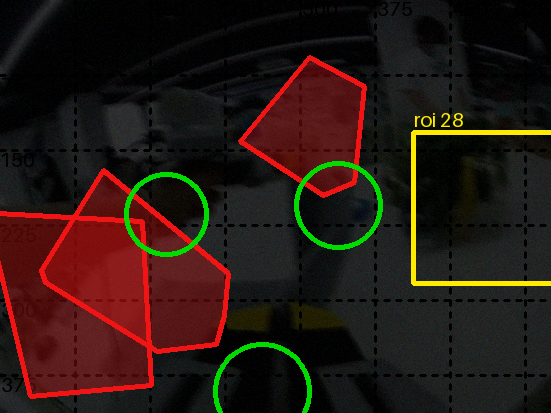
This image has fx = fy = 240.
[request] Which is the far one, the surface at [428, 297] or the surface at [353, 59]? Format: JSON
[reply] {"value": "surface at [353, 59]"}
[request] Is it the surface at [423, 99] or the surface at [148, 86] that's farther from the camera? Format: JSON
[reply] {"value": "surface at [148, 86]"}
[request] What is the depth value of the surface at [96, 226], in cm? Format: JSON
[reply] {"value_cm": 15.7}
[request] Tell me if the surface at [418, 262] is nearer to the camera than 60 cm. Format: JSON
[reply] {"value": true}
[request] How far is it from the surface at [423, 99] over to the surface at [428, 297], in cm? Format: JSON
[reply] {"value_cm": 131.6}
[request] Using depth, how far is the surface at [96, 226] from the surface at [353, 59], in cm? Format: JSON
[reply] {"value_cm": 701.4}
